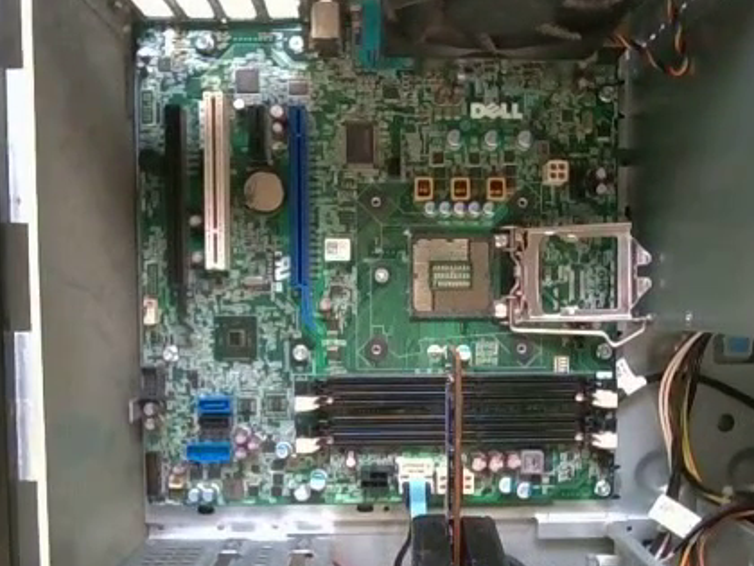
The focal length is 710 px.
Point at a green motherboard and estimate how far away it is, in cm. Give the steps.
Location: (359, 185)
Edges: (378, 51), (380, 502)
Span in the image = √((380 − 378)² + (502 − 51)²) = 451 px
Real span ≈ 23.1 cm
Depth = focal length × real span ÷ span in the image = 710 × 23.1 ÷ 451 = 36.4 cm
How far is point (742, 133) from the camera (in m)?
0.26
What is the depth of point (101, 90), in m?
0.32
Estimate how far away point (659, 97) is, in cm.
33.2
